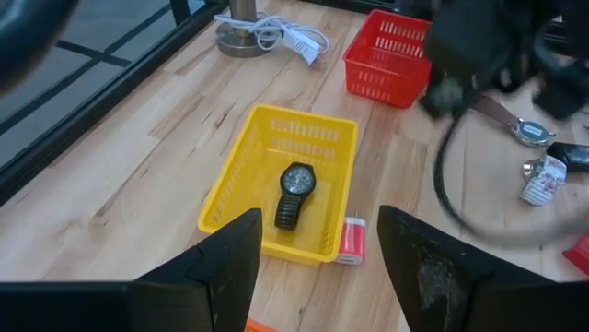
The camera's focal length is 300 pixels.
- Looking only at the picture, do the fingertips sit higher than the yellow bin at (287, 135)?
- no
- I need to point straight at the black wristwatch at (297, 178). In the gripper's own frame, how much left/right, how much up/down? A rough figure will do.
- 1 cm to the left / 6 cm down
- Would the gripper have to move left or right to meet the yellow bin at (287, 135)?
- left
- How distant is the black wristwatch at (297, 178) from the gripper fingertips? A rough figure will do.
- 20 cm
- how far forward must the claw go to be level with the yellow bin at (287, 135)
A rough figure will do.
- 23 cm
